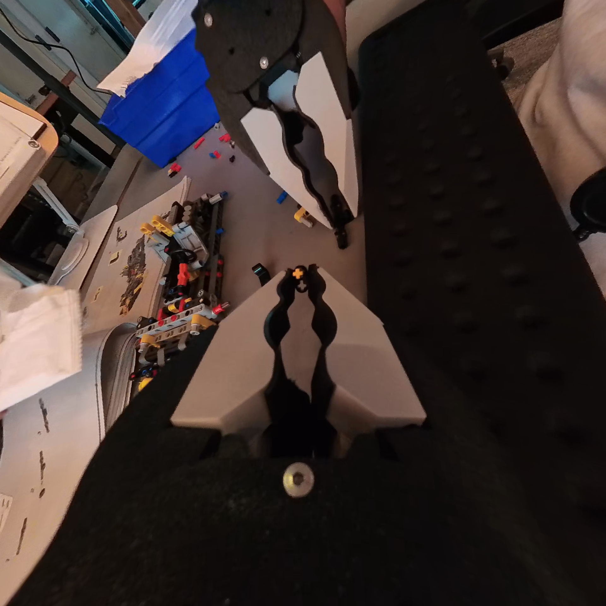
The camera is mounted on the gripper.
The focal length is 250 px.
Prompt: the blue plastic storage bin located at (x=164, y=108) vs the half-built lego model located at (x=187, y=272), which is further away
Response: the blue plastic storage bin

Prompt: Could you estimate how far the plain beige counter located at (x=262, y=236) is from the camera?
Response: approx. 25.6 centimetres

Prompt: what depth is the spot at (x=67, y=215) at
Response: approx. 49.6 centimetres

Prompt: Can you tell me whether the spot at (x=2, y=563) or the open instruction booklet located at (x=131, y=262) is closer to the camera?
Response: the spot at (x=2, y=563)

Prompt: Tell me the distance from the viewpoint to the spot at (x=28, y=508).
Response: approx. 24.9 centimetres

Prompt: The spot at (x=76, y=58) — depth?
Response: approx. 369.0 centimetres

